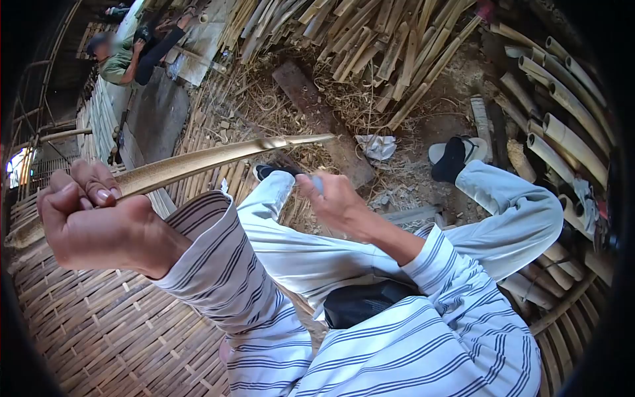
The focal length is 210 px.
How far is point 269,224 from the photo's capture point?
536mm

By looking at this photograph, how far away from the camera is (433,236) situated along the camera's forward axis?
284 mm

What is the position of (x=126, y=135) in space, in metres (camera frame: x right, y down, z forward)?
(-2.019, -0.697, 1.466)

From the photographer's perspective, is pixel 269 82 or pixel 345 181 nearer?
pixel 345 181

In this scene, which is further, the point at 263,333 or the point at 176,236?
the point at 263,333

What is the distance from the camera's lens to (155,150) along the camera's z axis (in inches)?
50.19

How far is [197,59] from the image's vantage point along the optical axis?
99.9 cm

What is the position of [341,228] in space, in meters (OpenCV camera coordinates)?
(0.045, 0.043, 0.299)

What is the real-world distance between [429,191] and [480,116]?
0.383 m

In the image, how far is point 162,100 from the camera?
1.187m

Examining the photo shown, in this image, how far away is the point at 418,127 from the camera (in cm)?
67.0

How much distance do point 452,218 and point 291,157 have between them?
2.497 feet

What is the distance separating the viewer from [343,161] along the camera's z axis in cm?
80.1

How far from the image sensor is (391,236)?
29.2 centimetres

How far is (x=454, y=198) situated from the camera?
0.667 metres

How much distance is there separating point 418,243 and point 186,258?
0.315 m

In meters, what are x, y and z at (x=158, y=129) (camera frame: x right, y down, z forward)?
(-1.235, -0.567, 1.248)

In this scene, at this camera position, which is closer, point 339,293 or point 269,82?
point 339,293

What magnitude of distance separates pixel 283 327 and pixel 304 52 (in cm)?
101.8

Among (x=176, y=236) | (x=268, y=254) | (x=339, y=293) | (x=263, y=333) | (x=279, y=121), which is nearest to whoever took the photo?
(x=176, y=236)

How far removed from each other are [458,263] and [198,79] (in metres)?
1.528

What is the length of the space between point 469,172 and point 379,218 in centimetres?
36.9

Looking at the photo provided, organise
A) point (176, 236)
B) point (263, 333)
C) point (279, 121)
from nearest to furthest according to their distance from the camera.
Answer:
1. point (176, 236)
2. point (263, 333)
3. point (279, 121)
